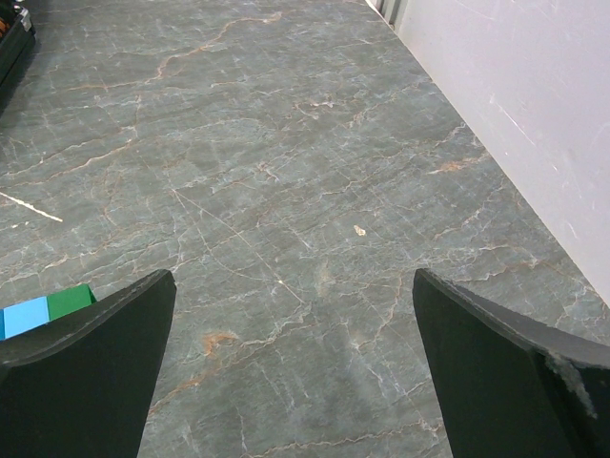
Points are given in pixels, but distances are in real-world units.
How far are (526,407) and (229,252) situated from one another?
0.211m

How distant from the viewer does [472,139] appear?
380 millimetres

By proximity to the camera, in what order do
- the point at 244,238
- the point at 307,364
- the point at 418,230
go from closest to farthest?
the point at 307,364 → the point at 244,238 → the point at 418,230

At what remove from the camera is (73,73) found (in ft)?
1.195

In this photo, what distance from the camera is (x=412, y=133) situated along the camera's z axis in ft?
1.226

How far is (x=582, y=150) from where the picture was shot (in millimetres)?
323

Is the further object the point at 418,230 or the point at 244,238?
the point at 418,230

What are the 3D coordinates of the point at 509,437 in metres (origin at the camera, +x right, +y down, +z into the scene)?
(0.042, 0.043, 0.085)

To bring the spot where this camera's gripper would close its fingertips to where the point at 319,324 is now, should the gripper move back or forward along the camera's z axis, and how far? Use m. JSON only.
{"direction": "forward", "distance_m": 0.094}

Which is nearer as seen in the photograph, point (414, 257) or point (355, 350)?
point (355, 350)

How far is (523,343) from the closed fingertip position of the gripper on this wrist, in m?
0.082

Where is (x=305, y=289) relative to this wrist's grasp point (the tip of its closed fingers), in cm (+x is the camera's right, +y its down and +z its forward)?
(0.4, 2.0, 10.8)

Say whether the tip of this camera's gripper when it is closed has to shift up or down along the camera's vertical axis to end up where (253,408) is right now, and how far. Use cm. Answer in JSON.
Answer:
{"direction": "down", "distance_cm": 7.4}

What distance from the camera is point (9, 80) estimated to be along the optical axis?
335mm

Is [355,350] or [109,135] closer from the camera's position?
[355,350]

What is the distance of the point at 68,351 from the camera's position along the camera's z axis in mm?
80

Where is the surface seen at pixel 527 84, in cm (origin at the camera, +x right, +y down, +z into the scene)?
(19.7, -12.8, 36.6)

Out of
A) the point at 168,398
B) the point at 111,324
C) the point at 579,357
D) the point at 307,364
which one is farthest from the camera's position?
the point at 307,364

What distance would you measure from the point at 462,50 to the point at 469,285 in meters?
0.288

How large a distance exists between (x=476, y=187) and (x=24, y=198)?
0.337m

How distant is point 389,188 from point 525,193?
145 millimetres

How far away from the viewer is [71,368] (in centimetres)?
8.1

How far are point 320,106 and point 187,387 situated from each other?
0.885 ft

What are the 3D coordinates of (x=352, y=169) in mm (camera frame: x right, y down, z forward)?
(38, -48, 333)

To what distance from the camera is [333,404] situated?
21.6 centimetres

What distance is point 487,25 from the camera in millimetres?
402

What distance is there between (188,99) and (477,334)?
33.0 cm
